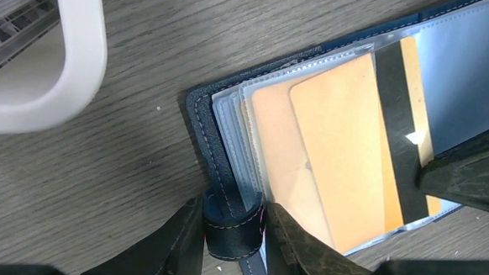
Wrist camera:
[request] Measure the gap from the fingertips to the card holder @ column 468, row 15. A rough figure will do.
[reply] The gap is 13cm.
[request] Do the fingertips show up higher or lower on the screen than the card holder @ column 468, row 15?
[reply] The fingertips are lower in the frame.
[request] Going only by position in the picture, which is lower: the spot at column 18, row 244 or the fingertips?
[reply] The spot at column 18, row 244 is lower in the picture.
